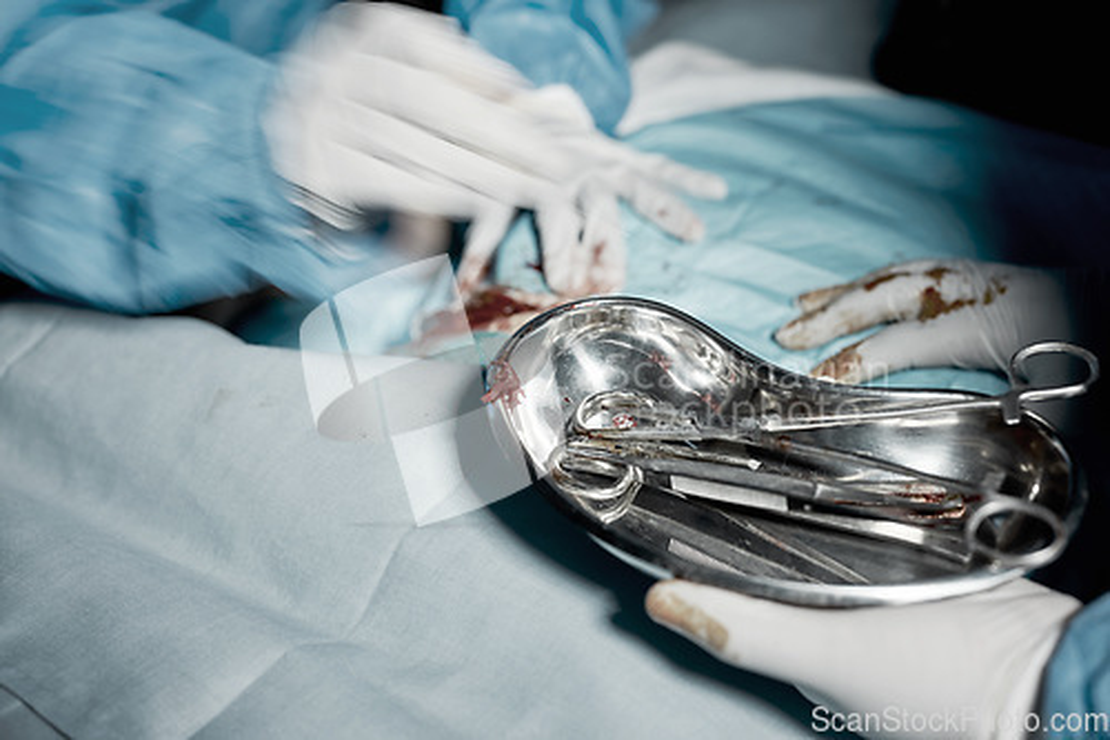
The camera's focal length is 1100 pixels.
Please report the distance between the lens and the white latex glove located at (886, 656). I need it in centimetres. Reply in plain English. In this image, the depth of the white latex glove located at (886, 656) is roughly 41.2 cm.
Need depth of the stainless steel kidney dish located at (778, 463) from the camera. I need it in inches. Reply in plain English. The distance from the camera to the stainless steel kidney dish located at (778, 463) is 18.3 in.
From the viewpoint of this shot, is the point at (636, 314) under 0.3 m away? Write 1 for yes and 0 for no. 0
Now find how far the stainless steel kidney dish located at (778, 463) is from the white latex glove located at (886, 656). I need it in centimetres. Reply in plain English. The real-world distance between the white latex glove located at (886, 656) and the stainless steel kidney dish located at (778, 463) is approximately 9.1 cm.
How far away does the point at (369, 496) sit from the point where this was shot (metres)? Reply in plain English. The estimated depth of the point at (369, 496) from the camera is 0.527 m.
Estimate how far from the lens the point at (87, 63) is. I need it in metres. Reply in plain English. Along the camera's viewing axis, the point at (87, 63) is 0.586 m out.
